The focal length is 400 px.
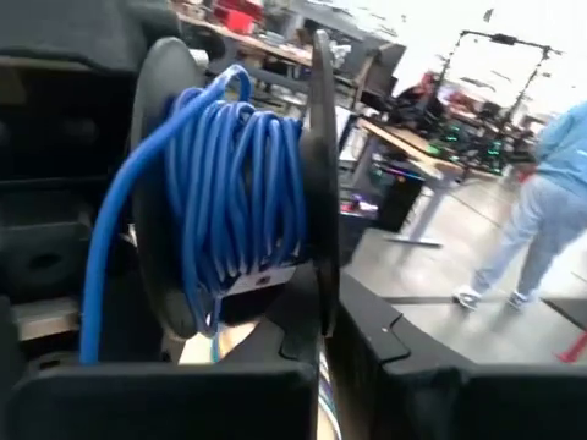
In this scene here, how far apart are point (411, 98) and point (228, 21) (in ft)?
7.439

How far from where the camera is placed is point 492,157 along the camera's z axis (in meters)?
3.459

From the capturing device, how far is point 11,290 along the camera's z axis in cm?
9.1

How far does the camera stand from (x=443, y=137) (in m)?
3.476

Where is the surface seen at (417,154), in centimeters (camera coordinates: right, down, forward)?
(94.8, -50.1, 302.7)

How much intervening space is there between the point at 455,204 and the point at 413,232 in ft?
6.262

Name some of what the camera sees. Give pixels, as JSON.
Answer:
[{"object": "spool", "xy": [318, 146]}]

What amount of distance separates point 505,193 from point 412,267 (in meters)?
4.106

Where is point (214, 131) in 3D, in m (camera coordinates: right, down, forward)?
(-0.018, -0.020, 0.089)

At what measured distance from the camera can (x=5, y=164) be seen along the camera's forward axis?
86 millimetres

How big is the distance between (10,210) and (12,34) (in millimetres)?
39

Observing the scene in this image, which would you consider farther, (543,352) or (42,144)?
(543,352)

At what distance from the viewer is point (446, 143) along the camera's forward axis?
11.239 feet

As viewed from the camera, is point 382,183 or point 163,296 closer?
point 163,296

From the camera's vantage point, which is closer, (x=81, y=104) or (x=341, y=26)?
(x=81, y=104)

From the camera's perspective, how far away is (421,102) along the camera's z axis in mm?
3726

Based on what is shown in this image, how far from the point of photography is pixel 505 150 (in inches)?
139.40

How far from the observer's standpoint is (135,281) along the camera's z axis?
3.83 inches
